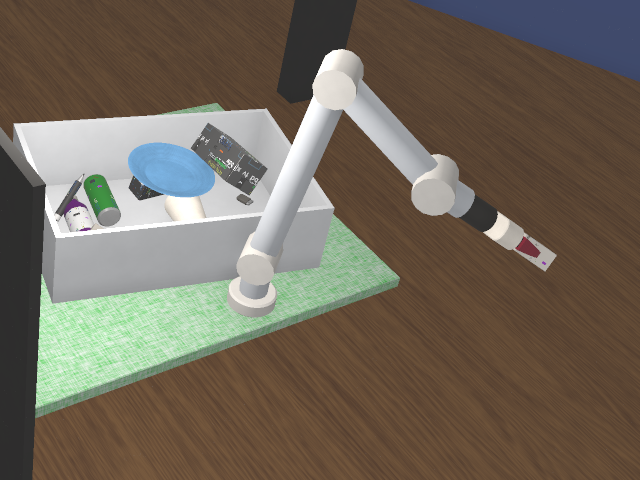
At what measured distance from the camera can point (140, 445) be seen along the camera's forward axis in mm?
2944

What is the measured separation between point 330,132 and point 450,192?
9.87 inches

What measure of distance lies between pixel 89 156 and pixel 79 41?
2.474 meters

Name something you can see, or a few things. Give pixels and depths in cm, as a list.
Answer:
- box (229, 159): 222.4 cm
- can (102, 200): 228.1 cm

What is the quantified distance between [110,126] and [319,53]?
2.303 meters

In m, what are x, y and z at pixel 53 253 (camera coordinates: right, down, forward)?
(-0.519, 0.026, 2.010)

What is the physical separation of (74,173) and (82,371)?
1.959 feet

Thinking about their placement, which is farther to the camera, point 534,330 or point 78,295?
point 534,330

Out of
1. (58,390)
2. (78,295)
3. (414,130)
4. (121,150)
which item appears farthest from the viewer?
(414,130)

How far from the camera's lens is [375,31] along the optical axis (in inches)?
210.81

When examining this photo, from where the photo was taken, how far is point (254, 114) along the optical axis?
2482mm

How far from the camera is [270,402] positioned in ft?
10.411

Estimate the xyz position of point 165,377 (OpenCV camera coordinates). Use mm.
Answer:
(-474, 422, 3168)

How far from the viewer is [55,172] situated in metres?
2.353

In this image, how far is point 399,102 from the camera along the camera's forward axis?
15.796 feet

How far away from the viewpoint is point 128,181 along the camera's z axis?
244.1cm

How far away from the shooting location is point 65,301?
2086 mm

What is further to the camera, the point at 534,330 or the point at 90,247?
the point at 534,330
